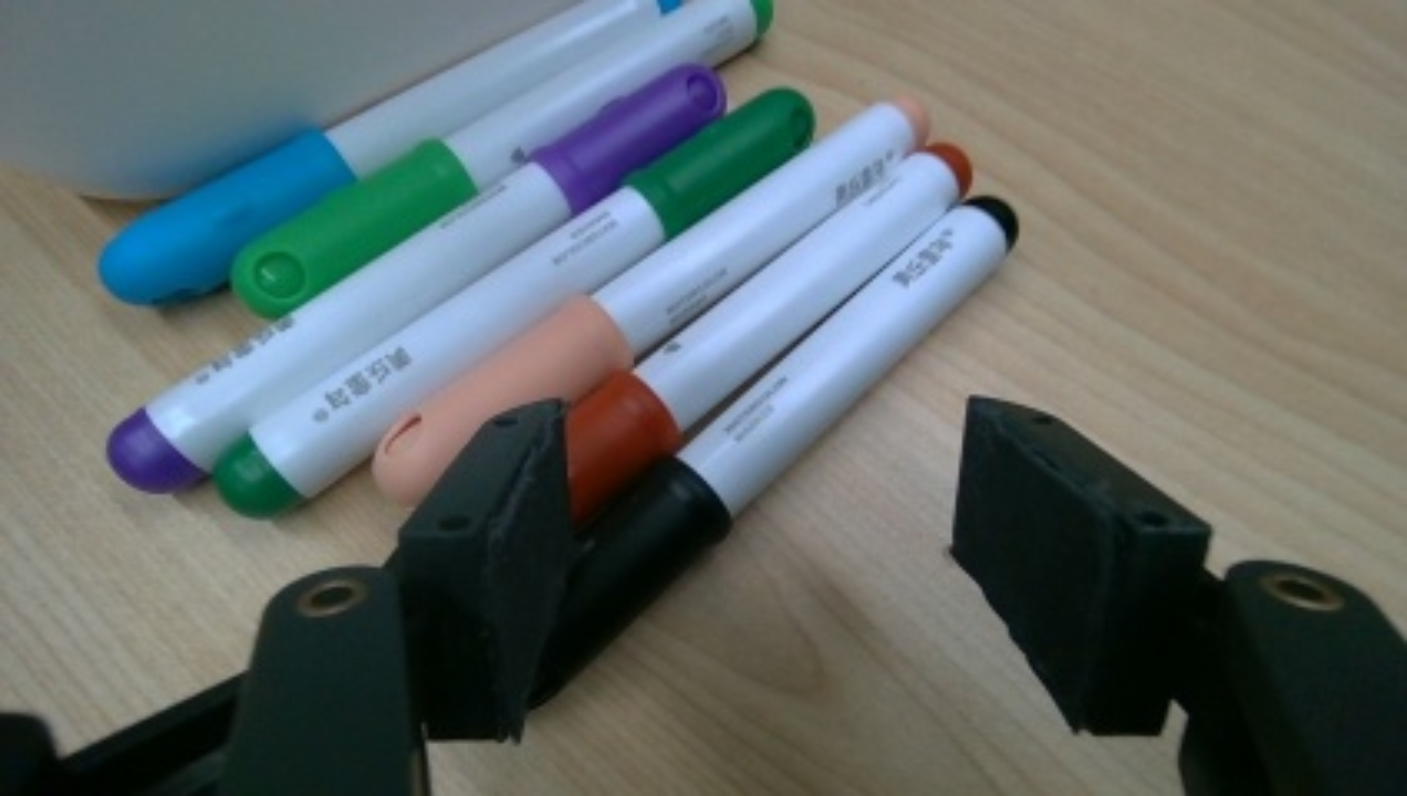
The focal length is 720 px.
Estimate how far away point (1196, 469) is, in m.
0.14
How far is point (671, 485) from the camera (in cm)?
11.8
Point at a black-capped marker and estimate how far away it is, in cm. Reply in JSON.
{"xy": [652, 535], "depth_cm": 11.5}
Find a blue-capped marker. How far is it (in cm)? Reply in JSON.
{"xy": [167, 257], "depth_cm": 13.0}
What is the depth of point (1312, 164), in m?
0.18
